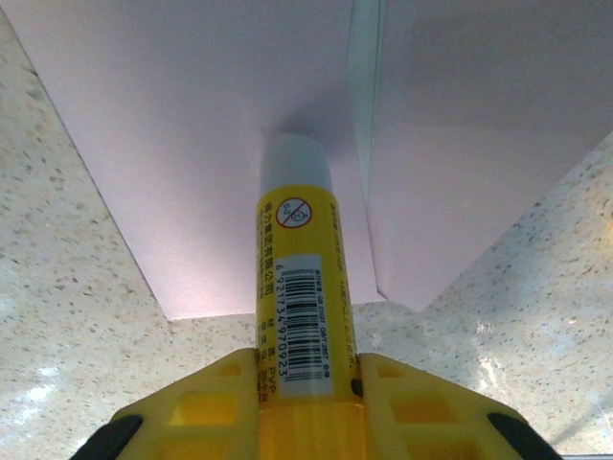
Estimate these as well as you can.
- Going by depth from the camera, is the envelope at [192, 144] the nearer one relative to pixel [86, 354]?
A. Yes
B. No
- A. Yes
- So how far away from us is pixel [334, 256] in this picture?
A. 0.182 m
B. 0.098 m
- B. 0.098 m
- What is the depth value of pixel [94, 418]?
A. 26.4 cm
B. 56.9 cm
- A. 26.4 cm
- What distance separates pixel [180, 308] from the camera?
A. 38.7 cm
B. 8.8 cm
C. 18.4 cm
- C. 18.4 cm
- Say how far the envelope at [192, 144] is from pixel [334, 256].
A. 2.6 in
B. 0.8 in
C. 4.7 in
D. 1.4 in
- A. 2.6 in
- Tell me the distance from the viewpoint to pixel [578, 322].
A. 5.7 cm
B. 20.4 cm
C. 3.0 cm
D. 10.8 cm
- B. 20.4 cm
